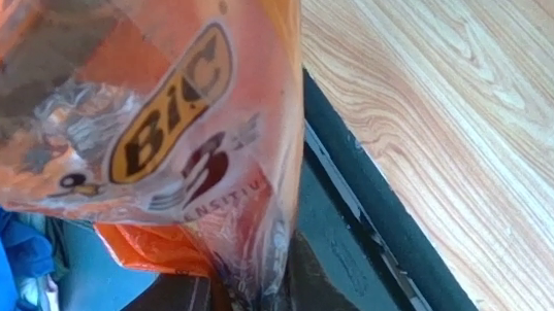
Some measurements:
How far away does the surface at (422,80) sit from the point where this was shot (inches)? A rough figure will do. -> 13 in
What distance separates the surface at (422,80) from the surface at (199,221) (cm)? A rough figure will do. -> 25 cm
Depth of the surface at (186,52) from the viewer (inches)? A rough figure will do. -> 3 in
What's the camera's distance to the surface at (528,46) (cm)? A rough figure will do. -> 28 cm
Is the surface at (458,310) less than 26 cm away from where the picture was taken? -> No
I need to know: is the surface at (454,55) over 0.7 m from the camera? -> No
